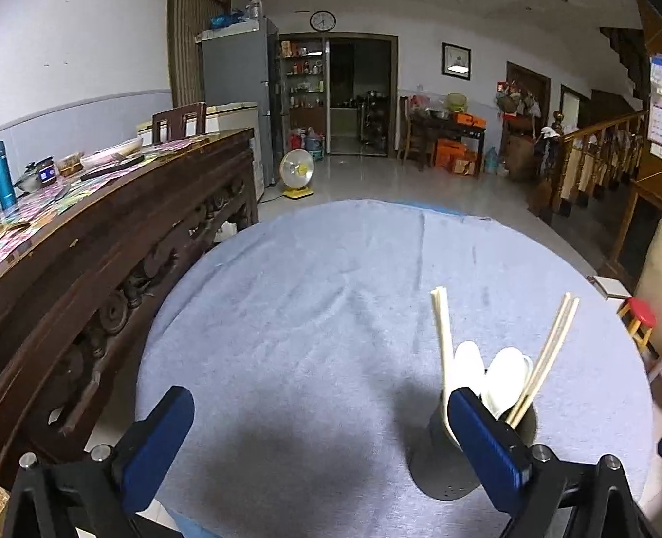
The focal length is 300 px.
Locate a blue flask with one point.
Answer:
[2,174]

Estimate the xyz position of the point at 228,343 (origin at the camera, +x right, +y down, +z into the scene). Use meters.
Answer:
(-0.126, 0.090, 0.343)

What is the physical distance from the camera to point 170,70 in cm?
170.6

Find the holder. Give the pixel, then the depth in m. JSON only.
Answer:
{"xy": [440, 460], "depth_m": 0.163}

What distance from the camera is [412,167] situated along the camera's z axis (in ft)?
12.40

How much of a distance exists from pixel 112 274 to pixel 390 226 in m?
0.53

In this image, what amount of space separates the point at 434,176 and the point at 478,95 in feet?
5.88

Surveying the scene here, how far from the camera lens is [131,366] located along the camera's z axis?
0.32 metres

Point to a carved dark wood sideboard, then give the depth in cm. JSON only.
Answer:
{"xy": [90, 280], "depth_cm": 25.1}

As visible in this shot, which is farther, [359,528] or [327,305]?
[327,305]

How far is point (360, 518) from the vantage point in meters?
0.18

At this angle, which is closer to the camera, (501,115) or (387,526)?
(387,526)

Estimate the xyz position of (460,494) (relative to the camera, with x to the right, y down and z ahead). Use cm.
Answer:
(10.7, 17.5, 17.1)

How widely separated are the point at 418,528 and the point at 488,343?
0.823ft

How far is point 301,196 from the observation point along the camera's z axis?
2.59 metres

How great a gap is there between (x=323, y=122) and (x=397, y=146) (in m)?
1.14

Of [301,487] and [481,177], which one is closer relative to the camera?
[301,487]

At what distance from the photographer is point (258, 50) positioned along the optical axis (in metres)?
2.10

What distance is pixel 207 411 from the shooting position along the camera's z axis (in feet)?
0.85

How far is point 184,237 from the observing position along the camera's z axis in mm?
486

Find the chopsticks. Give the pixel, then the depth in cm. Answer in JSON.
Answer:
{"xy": [548, 359], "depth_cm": 15.8}
